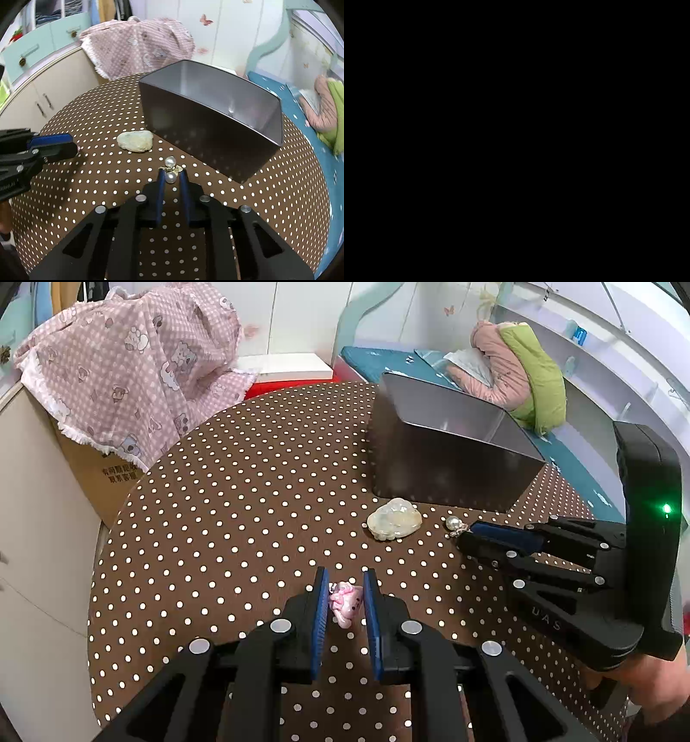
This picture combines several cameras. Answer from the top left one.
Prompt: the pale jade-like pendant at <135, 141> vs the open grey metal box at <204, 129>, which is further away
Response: The pale jade-like pendant

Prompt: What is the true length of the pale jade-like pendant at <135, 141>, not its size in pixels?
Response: About 42 mm

